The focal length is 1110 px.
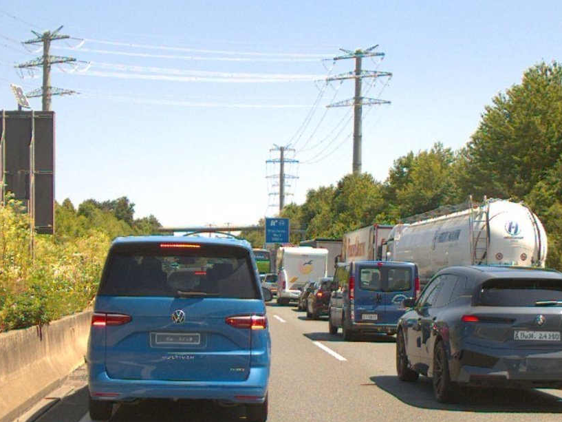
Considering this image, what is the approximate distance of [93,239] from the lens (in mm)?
27326

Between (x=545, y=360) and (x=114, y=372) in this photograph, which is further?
(x=545, y=360)

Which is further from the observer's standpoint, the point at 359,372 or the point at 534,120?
the point at 534,120

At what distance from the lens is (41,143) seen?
1976 centimetres

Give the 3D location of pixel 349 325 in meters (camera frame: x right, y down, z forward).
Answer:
(1.70, 2.75, 27.84)

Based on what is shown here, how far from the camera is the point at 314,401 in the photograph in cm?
1380

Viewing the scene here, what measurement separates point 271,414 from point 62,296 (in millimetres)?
7035

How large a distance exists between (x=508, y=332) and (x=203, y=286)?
4.12 metres

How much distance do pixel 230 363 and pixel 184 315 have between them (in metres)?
0.64

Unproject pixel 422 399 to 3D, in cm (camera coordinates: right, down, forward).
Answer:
(181, 230, 1422)

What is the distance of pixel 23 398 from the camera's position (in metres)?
12.4

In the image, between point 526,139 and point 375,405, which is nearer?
point 375,405

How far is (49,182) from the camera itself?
776 inches

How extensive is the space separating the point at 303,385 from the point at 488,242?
677 inches

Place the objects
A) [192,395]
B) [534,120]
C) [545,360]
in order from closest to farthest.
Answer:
[192,395] → [545,360] → [534,120]

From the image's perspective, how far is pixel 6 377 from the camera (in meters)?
12.2

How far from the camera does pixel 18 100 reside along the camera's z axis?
1971cm

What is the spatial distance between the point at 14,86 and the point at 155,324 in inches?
403

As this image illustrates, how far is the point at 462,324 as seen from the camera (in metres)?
13.4

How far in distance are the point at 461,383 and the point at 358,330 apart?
14584mm

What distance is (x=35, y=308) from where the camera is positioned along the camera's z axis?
13.9m

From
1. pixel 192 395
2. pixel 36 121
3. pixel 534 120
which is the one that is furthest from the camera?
pixel 534 120

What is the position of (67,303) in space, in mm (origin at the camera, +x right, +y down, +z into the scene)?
(-3462, 1428, 17772)
